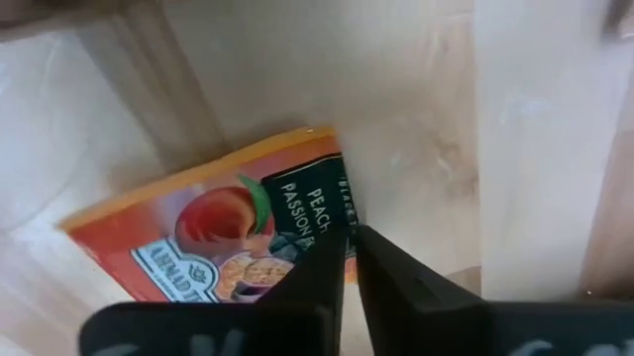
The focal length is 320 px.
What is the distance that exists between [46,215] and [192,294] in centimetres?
4.3

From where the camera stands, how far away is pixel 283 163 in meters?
0.08

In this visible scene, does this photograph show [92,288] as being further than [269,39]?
Yes

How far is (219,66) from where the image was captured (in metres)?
0.07

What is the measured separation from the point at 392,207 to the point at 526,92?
4.5cm

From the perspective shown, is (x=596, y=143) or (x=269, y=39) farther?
(x=596, y=143)

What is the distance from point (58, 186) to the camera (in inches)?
2.95

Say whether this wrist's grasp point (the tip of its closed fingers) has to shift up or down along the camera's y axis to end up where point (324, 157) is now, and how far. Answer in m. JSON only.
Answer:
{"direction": "up", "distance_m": 0.024}

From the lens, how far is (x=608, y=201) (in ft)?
0.35

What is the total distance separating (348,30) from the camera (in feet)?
0.22

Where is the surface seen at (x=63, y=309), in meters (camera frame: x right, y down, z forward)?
(-0.077, 0.039, 0.096)

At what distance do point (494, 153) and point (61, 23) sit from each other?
0.10 m

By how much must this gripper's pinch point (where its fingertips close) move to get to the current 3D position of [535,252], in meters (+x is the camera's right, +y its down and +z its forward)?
(0.068, 0.008, 0.006)

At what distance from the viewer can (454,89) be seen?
7.7cm

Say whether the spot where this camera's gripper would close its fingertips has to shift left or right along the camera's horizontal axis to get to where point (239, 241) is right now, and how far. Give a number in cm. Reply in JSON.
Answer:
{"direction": "left", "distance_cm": 3.2}

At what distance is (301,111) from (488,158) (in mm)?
55

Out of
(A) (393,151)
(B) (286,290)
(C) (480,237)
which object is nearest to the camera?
(B) (286,290)

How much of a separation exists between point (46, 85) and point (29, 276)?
2.27 inches

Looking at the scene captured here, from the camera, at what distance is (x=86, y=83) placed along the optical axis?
6.4 cm

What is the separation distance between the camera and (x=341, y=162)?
8.3 cm

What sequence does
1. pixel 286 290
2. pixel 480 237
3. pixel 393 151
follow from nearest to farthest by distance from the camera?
1. pixel 286 290
2. pixel 393 151
3. pixel 480 237

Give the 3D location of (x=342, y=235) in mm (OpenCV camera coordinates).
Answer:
(7, 17, 95)

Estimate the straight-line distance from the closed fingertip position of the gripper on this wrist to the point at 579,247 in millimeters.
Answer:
87

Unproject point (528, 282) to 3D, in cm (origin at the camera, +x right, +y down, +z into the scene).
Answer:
(8.3, 4.1, 12.5)

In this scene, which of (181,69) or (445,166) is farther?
(445,166)

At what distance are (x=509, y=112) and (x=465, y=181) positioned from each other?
2.2 cm

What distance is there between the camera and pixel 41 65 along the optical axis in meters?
0.06
